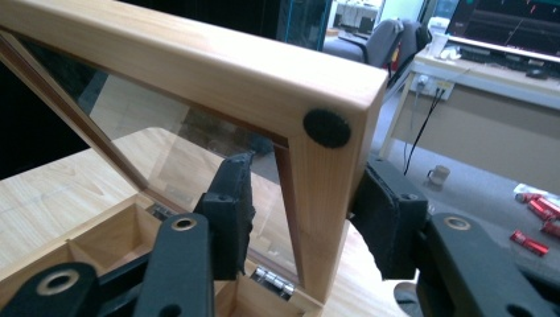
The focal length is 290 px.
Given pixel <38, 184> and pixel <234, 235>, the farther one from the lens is pixel <38, 184>.
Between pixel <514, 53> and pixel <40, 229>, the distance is 70.8 in.
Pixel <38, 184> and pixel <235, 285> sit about 13.6 in from each other.
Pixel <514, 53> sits 52.5 in from the camera.
